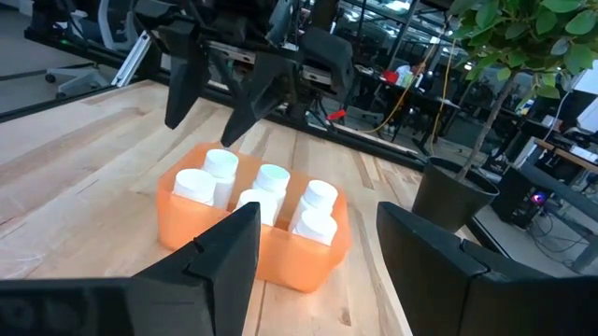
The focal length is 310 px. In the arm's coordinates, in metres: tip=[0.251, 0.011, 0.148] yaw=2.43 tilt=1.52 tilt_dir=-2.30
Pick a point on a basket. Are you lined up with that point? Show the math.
Basket: at (187, 229)
Where the gripper would land, going straight down: below the picture
Offset right in the picture ≈ -0.075 m
Offset up in the picture ≈ 0.130 m
Picture right, in the arm's axes = (cos(yaw), sin(yaw)) = (cos(2.43), sin(2.43)) = (-0.757, 0.653)
Picture up, in the arm's axes = (-sin(yaw), cos(yaw)) = (-0.653, -0.757)
Move = offset right × picture right + offset up × picture up = -0.075 × (-0.757, 0.653) + 0.130 × (-0.653, -0.757) = (-0.028, -0.147) m
Goal = tip + move = (0.251, 0.011) + (-0.028, -0.147) = (0.223, -0.136) m
Length of the move = √((-0.028)² + (-0.147)²) = 0.150 m
Lined up (within 0.02 m)? 0.150 ≥ 0.02, so no
